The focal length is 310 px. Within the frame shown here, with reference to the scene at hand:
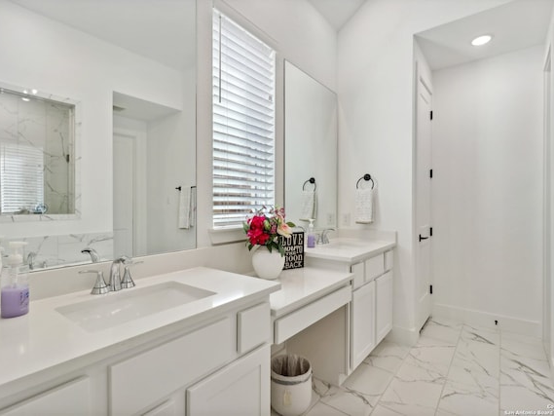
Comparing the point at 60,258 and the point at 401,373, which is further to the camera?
the point at 401,373

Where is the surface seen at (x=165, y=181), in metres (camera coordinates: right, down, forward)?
(-0.53, -0.13, 1.47)

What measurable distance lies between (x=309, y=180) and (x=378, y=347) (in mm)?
1451

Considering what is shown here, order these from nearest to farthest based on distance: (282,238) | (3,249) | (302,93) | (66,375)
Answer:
(66,375) < (3,249) < (282,238) < (302,93)

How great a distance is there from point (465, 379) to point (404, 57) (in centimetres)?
240

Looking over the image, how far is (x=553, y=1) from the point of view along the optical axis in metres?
2.05

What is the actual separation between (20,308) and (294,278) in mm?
1228

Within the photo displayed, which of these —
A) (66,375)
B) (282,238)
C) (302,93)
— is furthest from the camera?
(302,93)

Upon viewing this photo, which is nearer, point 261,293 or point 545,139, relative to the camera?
point 261,293

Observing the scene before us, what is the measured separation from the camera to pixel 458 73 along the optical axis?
9.77 feet

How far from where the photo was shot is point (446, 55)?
9.21 feet

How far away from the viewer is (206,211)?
1637 millimetres

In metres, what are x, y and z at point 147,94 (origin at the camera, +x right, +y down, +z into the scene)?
(-0.59, -0.52, 1.42)

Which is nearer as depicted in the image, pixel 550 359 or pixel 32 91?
pixel 32 91

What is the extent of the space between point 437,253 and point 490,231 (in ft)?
1.64

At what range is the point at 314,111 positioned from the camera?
2.56 meters

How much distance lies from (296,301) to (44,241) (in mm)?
994

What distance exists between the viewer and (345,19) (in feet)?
9.24

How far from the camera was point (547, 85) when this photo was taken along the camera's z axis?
249 cm

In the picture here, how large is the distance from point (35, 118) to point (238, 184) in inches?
39.7

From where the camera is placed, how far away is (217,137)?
1709mm

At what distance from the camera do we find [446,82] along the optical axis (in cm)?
305

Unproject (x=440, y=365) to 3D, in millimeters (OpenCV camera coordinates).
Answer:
(1163, 1121, 2201)
